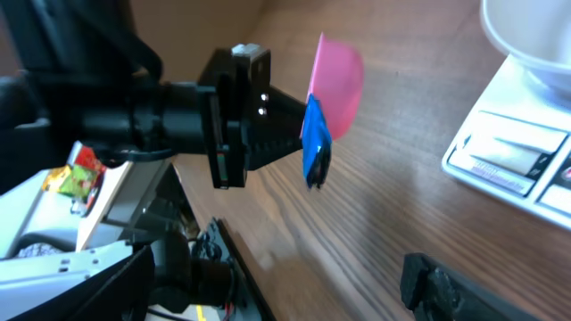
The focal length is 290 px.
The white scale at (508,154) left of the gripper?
Nope

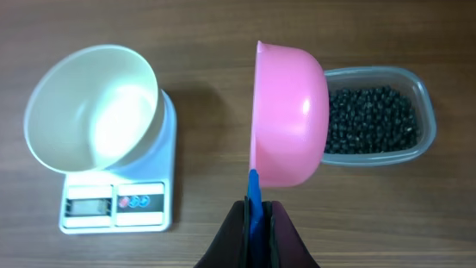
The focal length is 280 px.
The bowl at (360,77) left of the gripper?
Nope

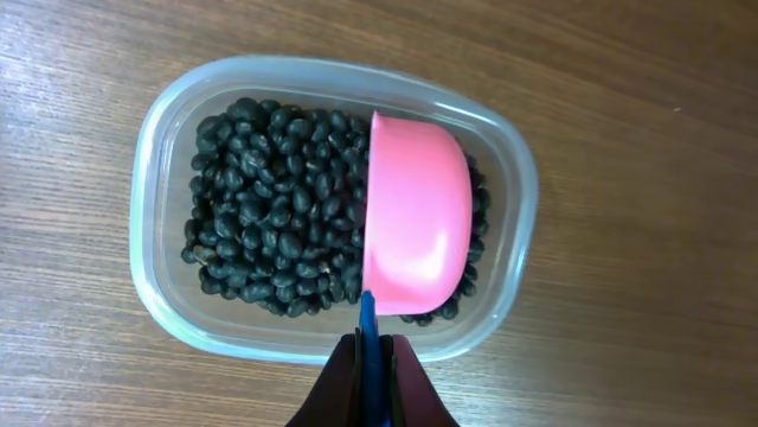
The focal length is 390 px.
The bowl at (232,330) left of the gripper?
Yep

